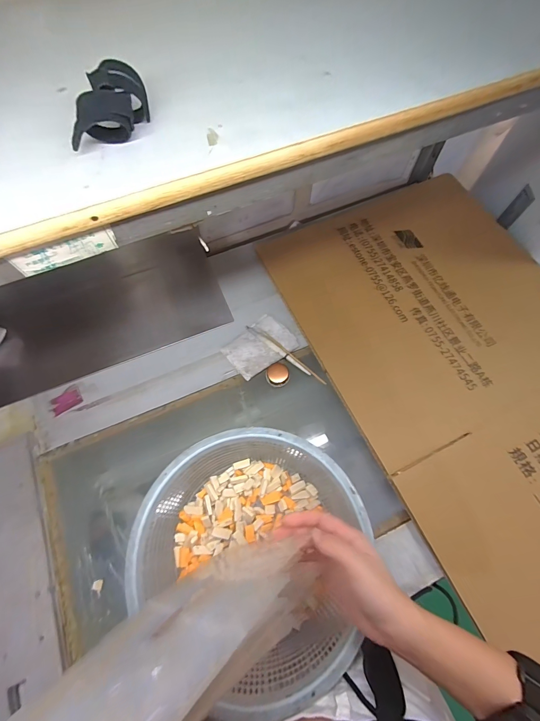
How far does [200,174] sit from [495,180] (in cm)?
67.7

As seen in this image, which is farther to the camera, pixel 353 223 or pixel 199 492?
pixel 353 223

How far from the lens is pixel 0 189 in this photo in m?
0.18

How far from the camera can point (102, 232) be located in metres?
0.20

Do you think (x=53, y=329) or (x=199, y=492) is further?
(x=53, y=329)

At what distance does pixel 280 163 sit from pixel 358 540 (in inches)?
12.37

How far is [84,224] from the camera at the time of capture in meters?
0.18

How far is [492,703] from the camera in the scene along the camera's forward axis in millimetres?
242

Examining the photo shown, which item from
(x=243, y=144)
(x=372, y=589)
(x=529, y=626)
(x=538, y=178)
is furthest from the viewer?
(x=538, y=178)

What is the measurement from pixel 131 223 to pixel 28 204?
5.3cm

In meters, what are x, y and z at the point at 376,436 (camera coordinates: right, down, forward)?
(0.156, 0.111, 0.466)

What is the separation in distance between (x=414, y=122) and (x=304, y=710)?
0.49 metres

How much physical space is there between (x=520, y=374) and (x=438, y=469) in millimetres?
309

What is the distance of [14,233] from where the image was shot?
0.17m

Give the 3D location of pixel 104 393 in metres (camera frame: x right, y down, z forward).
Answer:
(-0.252, 0.050, 0.485)

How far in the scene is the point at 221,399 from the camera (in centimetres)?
50.6

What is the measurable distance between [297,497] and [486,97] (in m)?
0.44

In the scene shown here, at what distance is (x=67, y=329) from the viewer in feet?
1.92

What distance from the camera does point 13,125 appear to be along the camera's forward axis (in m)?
0.20

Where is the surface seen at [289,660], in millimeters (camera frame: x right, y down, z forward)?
(20, 308, 328)

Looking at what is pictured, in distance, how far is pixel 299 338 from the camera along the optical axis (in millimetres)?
532

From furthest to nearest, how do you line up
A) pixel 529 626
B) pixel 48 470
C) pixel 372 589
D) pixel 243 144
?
pixel 48 470 > pixel 529 626 > pixel 372 589 > pixel 243 144

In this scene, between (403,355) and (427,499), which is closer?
(427,499)
